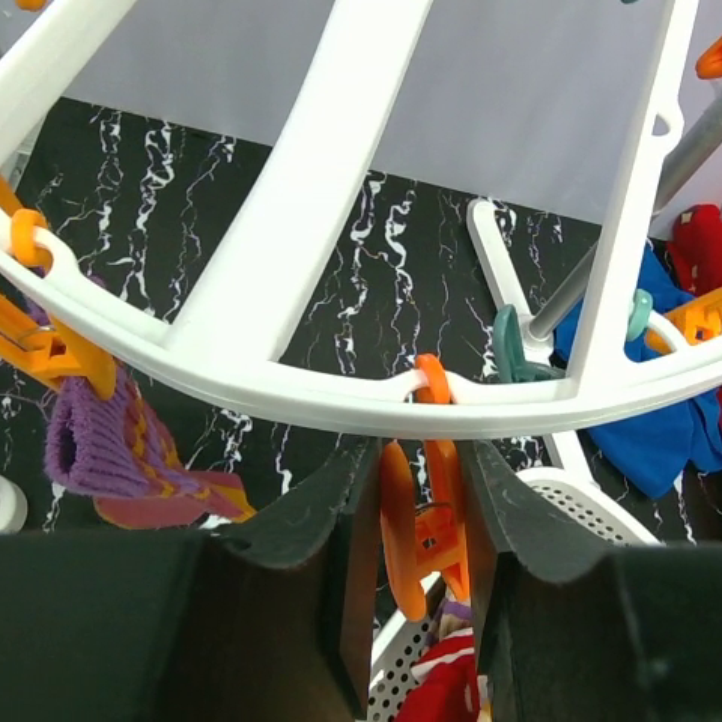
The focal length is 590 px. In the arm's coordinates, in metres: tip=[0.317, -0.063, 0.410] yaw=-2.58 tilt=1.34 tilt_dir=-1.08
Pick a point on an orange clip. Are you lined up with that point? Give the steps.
Orange clip: at (424, 542)
Spot straight below the gripper: (427, 442)
Error right in the picture ≈ 0.000 m
Error up in the picture ≈ -0.024 m
Picture right, in the arm's axes = (cos(yaw), sin(yaw)) = (cos(-2.58), sin(-2.58)) = (-0.846, -0.533)
Picture up, in the arm's axes = (-sin(yaw), cos(yaw)) = (0.533, -0.846)
Move = error right × picture right + error up × picture up = 0.000 × (-0.846, -0.533) + (-0.024) × (0.533, -0.846) = (-0.013, 0.020) m
New position = tip + move = (0.317, -0.063) + (-0.013, 0.020) = (0.304, -0.043) m
Distance to move = √((-0.013)² + 0.020²) = 0.024 m
Lined up (within 0.02 m)? 0.024 ≥ 0.02, so no
